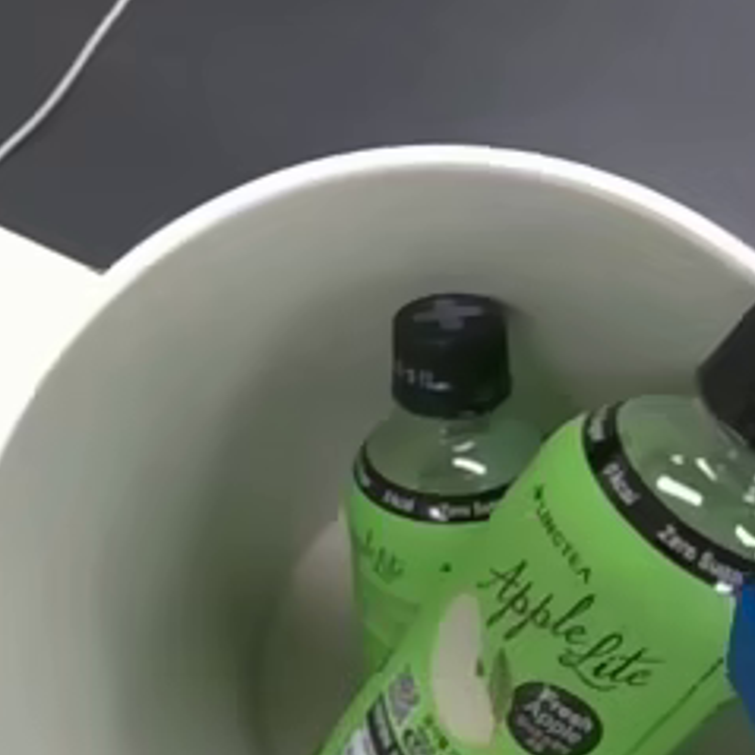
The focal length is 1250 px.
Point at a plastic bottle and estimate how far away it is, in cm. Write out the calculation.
Location: (601, 617)
Opposite edges: (472, 562), (690, 734)
Apparent size = sqrt((690 - 472)^2 + (734 - 562)^2) = 278 px
Actual size: about 5.5 cm
Depth = focal length * actual size / apparent size = 1250 * 5.5 / 278 = 24.7 cm
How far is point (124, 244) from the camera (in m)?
1.34
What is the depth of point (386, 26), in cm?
138.8
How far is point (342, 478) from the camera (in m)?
0.43
